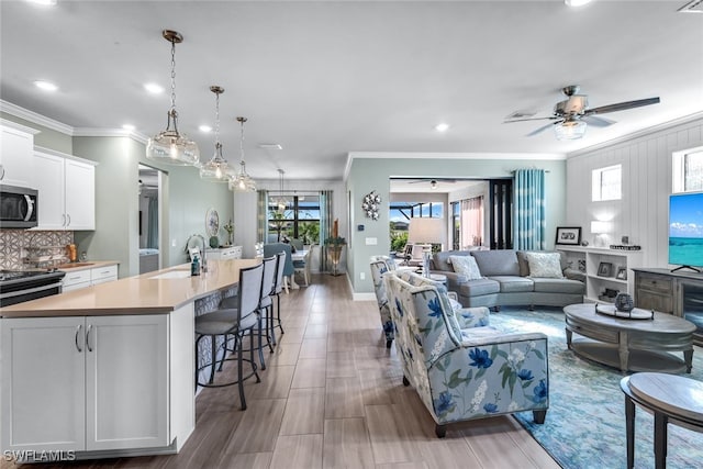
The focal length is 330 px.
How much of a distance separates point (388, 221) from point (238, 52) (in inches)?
155

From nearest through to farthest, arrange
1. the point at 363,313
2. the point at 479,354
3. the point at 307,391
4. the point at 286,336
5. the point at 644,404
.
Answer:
the point at 644,404
the point at 479,354
the point at 307,391
the point at 286,336
the point at 363,313

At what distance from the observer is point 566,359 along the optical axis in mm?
3230

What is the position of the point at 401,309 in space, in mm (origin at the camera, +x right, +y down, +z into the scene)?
(345, 516, 2264)

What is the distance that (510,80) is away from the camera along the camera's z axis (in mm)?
3020

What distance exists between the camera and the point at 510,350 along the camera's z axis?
2.04 metres

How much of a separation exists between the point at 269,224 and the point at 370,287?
4.85 metres

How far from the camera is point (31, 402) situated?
1.75m

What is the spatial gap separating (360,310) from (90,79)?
4.29m

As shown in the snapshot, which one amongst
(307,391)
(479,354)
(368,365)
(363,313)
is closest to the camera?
(479,354)

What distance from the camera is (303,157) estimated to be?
635 cm

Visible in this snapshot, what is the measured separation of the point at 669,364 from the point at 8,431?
492cm

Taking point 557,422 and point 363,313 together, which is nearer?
point 557,422

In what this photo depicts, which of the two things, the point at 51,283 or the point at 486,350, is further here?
the point at 51,283

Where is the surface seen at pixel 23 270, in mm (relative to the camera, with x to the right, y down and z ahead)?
(-3541, 391, 3539)

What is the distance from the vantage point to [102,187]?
446 centimetres

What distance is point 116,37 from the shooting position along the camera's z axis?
2.30m

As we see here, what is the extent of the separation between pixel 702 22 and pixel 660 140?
286cm

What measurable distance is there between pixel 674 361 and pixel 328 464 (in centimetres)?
337

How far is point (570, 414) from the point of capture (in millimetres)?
2285

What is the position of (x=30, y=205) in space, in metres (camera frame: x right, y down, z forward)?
(-3.24, -0.29, 3.30)

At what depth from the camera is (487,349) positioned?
6.61ft

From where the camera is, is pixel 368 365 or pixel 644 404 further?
pixel 368 365
